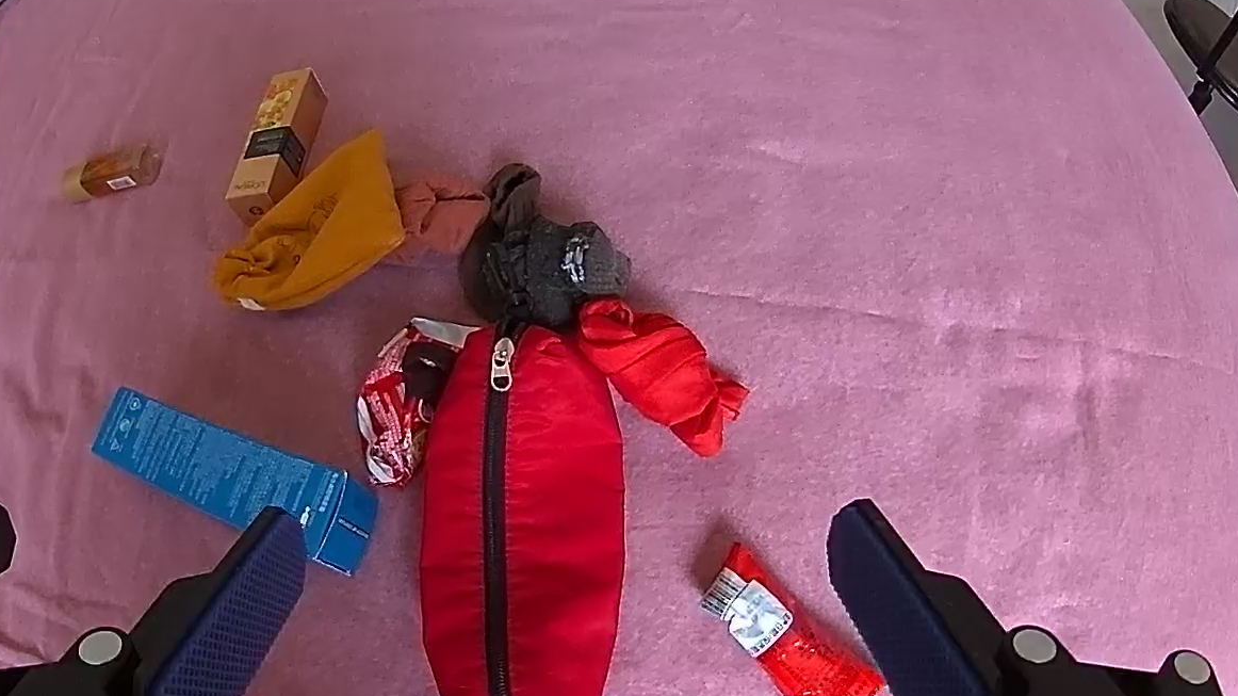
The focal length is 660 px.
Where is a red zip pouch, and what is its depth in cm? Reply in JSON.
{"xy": [524, 439], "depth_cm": 30.5}
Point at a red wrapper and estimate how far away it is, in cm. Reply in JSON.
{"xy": [820, 680], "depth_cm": 24.8}
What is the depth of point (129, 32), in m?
0.57
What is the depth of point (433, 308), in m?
0.38
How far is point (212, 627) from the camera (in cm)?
7.5
